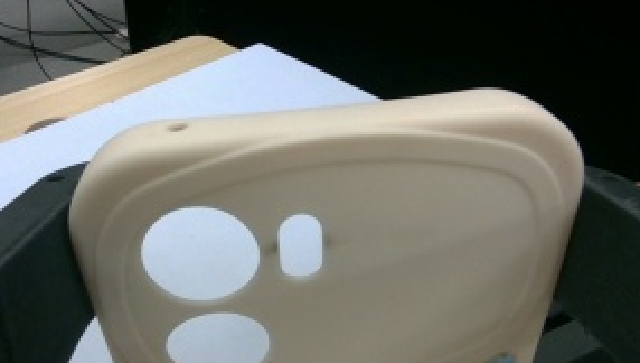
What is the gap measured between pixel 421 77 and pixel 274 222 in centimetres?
97.8

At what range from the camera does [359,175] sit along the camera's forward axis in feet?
0.25

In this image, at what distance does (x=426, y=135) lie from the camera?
0.245ft

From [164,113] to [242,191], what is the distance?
0.36m

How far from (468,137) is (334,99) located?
1.309 feet

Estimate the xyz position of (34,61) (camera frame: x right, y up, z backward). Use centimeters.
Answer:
(-104.4, 43.6, -167.4)

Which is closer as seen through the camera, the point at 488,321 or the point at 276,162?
the point at 276,162

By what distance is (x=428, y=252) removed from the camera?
84 mm

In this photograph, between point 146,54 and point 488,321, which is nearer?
point 488,321

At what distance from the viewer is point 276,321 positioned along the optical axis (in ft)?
0.29

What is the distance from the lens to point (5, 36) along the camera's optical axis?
69.41 inches

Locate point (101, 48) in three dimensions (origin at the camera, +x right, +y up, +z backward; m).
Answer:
(-0.859, 0.523, -1.821)

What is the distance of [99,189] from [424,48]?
973 millimetres

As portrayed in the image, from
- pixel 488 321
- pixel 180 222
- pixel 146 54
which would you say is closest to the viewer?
pixel 488 321

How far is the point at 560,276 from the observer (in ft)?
0.31

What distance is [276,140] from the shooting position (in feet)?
0.24

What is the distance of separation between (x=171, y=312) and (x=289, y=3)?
3.857ft

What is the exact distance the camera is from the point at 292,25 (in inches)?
47.08

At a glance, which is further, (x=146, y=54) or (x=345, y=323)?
(x=146, y=54)

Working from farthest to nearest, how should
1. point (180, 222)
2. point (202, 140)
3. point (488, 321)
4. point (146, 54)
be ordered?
point (146, 54)
point (180, 222)
point (488, 321)
point (202, 140)

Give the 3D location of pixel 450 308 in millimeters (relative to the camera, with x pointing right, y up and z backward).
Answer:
(23, -23, -90)

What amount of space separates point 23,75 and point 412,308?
187.9cm

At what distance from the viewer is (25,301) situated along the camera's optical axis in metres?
0.07
